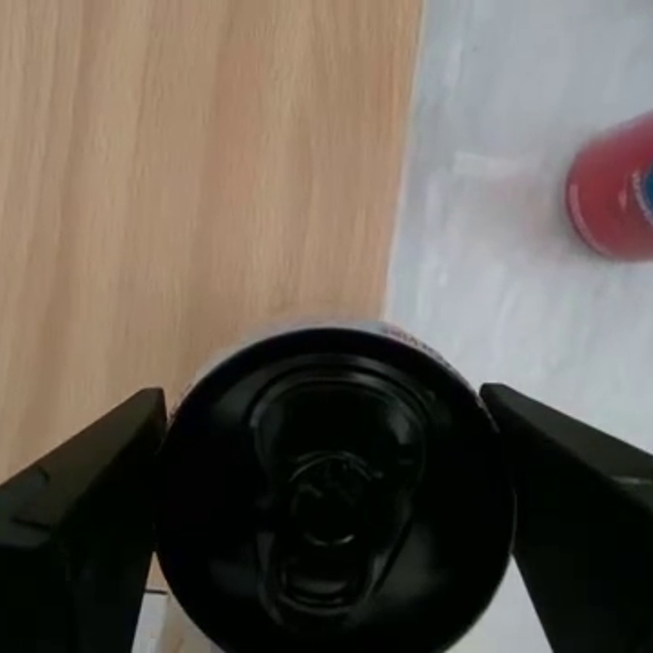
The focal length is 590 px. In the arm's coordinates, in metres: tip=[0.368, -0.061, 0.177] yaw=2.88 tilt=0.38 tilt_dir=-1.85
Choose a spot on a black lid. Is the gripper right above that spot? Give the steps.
Black lid: at (334, 499)
Where the gripper would land: (327, 425)
Error right in the picture: about -0.002 m
Error up in the picture: about -0.008 m
Picture right, in the arm's axes = (cos(yaw), sin(yaw)) = (cos(2.88), sin(2.88)) = (-0.966, 0.259)
Picture up, in the arm's axes = (-sin(yaw), cos(yaw)) = (-0.259, -0.966)
Move = error right * picture right + error up * picture up = -0.002 * (-0.966, 0.259) + (-0.008) * (-0.259, -0.966) = (0.004, 0.007) m
Target = tip + move = (0.368, -0.061) + (0.004, 0.007) = (0.372, -0.054) m
Length of the move = sqrt(0.004^2 + 0.007^2) = 0.008 m
Lined up (within 0.02 m)? 0.008 < 0.02, so yes
